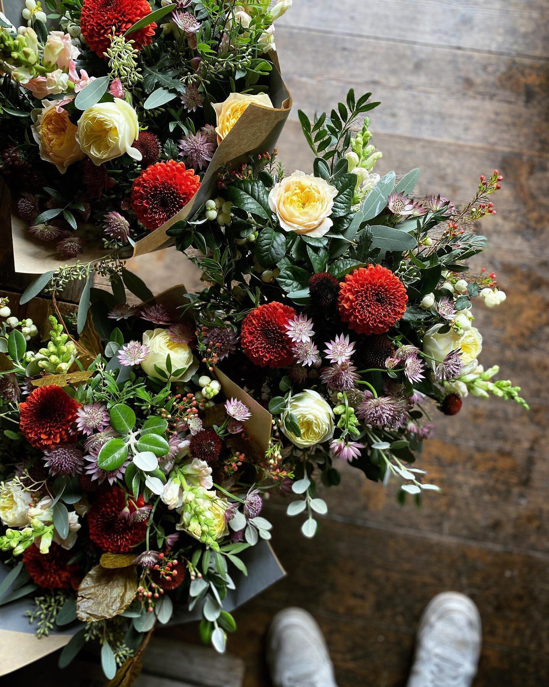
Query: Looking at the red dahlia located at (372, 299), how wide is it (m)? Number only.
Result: 0.070
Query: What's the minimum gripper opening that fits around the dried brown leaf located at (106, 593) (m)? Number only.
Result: 0.060
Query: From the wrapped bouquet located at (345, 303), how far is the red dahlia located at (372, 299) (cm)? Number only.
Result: 2.7
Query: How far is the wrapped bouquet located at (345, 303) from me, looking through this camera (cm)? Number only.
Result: 67.2
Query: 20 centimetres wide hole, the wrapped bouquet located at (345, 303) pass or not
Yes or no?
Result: no
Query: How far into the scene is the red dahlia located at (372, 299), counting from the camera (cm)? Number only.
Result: 66.6
